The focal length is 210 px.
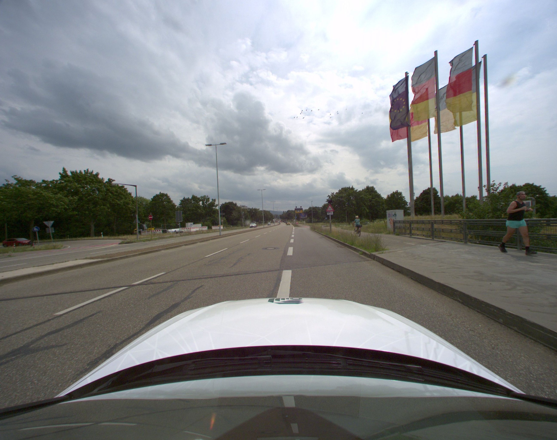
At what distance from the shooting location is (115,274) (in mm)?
6472

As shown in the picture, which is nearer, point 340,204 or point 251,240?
point 251,240

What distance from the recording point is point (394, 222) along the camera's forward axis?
622 inches

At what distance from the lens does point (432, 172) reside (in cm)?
3042

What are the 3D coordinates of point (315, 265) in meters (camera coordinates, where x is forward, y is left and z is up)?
(7.15, -1.14, -1.59)

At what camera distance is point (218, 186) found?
23203 mm

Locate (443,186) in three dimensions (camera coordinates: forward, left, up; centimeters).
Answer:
(2354, -1820, 362)

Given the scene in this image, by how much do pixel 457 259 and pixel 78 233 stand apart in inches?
2919

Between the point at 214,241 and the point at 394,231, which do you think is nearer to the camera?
the point at 394,231

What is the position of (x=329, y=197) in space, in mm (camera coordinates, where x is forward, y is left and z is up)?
(69402, -15871, 7127)

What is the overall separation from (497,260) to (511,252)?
4.83 feet

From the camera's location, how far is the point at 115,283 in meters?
5.41

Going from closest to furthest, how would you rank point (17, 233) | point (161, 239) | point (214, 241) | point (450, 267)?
1. point (450, 267)
2. point (214, 241)
3. point (161, 239)
4. point (17, 233)

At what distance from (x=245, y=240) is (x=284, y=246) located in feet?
21.2

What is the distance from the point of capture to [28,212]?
92.0ft

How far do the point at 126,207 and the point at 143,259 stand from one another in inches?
1863

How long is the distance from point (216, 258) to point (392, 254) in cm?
711

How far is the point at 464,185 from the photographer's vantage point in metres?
28.0

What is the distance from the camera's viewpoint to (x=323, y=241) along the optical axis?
15792 millimetres

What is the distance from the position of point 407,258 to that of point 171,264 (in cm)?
845

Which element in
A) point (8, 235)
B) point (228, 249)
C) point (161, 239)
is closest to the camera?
point (228, 249)

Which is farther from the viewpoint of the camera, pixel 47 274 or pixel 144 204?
pixel 144 204

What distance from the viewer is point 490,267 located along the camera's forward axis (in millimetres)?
5166
